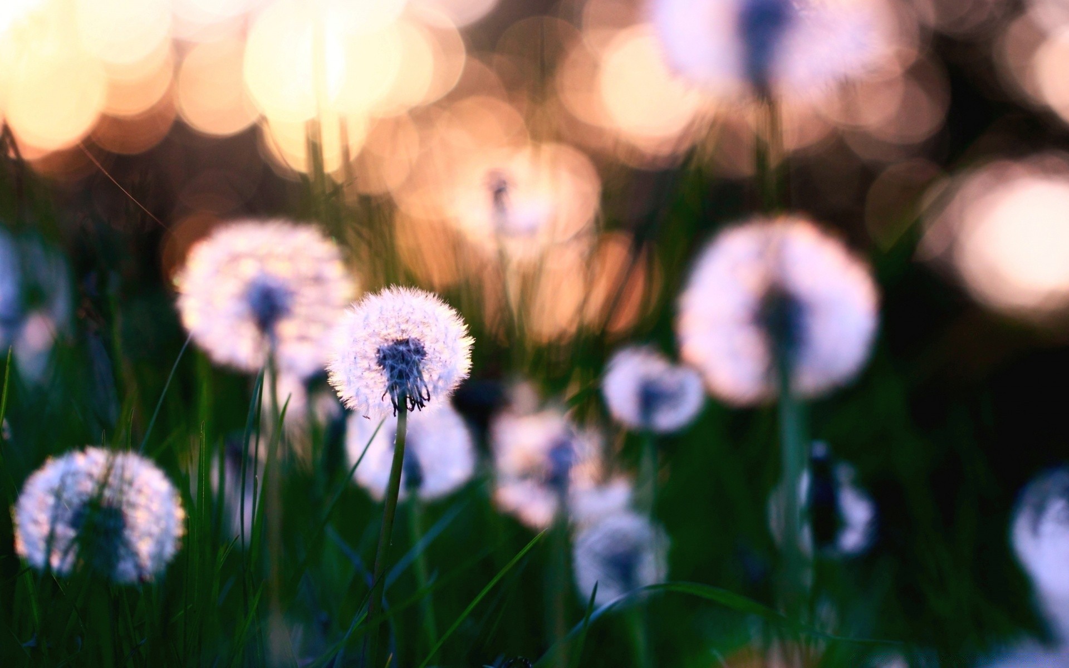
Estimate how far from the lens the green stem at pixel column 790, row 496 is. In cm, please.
27.4 centimetres.
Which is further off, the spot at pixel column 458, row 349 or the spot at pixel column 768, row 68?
The spot at pixel column 768, row 68.
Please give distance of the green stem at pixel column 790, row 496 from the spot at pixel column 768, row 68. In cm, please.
11.1 centimetres.
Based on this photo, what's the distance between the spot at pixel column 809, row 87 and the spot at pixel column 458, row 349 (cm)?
11.8 centimetres.
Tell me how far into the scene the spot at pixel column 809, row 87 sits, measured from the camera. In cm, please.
30.6 centimetres.
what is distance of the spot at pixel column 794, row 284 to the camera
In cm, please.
33.6 centimetres.
